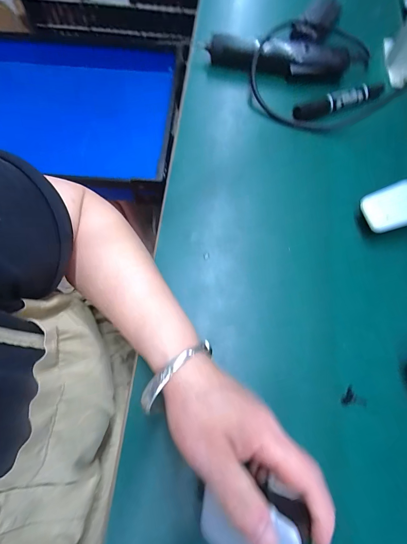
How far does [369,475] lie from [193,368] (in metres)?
0.204

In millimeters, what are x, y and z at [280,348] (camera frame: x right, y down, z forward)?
(79, 79, 304)

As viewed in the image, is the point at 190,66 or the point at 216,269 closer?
the point at 216,269

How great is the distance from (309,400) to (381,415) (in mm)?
70

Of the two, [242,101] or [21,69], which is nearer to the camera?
[242,101]

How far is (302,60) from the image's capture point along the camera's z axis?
0.410 m

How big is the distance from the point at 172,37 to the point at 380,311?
0.821m

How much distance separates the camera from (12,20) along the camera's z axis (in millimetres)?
1114

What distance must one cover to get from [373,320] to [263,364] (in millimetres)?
131

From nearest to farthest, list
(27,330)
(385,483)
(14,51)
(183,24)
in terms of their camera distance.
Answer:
(27,330) → (385,483) → (183,24) → (14,51)

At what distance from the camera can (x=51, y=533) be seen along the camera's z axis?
0.201 meters

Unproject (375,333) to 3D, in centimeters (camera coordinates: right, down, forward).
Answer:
(18.3, 6.5, 31.2)

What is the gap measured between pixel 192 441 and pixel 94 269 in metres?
0.149

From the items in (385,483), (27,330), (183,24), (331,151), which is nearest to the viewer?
(27,330)

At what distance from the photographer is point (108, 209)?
0.277 metres

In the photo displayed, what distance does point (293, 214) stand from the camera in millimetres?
369

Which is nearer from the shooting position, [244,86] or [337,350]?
[337,350]

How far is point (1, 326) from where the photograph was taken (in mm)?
171

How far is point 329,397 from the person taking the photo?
0.285m

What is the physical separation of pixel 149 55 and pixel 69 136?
1.287 feet

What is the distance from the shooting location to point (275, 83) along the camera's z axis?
17.09 inches

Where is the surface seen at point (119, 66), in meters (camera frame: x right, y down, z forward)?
(-0.233, -0.566, 0.810)

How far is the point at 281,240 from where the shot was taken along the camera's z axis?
0.351 metres
